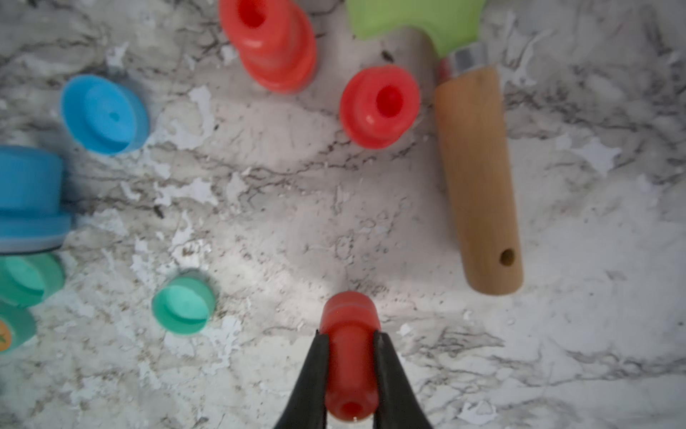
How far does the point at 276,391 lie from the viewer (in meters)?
0.141

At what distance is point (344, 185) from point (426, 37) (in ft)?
0.207

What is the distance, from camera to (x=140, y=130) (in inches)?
3.71

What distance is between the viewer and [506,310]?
133 mm

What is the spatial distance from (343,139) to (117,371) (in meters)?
0.169

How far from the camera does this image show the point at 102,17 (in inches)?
3.47

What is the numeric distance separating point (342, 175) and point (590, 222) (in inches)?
4.96

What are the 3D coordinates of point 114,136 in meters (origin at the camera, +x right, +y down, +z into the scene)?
(-0.094, -0.029, 0.098)

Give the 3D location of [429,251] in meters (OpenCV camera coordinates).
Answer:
(0.042, 0.018, 0.120)

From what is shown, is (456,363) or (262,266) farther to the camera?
(456,363)

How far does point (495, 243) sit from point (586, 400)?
15.8 cm

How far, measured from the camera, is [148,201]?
4.22 inches

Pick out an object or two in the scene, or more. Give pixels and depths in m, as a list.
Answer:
- red stamp [350, 368]: 0.077 m

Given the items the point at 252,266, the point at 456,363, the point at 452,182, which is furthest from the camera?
the point at 456,363

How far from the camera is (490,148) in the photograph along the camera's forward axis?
0.084 meters

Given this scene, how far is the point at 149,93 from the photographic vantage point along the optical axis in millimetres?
95

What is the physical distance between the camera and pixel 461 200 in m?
0.093

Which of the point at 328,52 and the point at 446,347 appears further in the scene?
the point at 446,347
